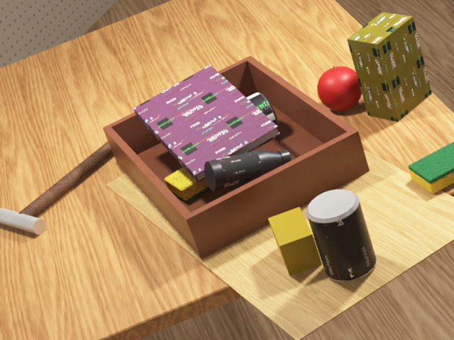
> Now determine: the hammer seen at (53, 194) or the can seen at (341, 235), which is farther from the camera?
The hammer
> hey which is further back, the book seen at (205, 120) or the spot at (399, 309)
The spot at (399, 309)
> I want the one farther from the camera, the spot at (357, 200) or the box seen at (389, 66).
The box seen at (389, 66)
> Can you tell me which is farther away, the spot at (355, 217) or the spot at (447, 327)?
The spot at (447, 327)
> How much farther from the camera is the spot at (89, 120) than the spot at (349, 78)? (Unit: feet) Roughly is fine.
1 foot
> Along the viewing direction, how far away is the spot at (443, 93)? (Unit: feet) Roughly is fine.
13 feet
